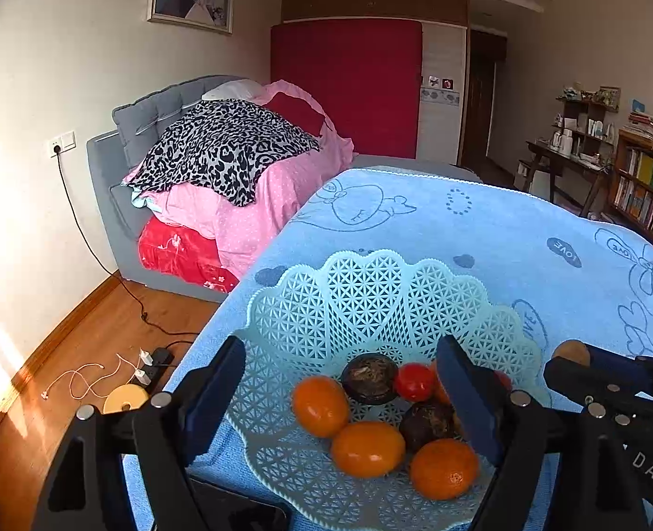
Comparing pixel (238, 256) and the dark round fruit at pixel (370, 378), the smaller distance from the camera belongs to the dark round fruit at pixel (370, 378).
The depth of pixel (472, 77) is 404.7 centimetres.
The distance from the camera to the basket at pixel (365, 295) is 24.9 centimetres.
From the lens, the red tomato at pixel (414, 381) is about 17.0 centimetres away.
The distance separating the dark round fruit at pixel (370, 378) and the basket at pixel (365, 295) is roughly 8.3 centimetres.
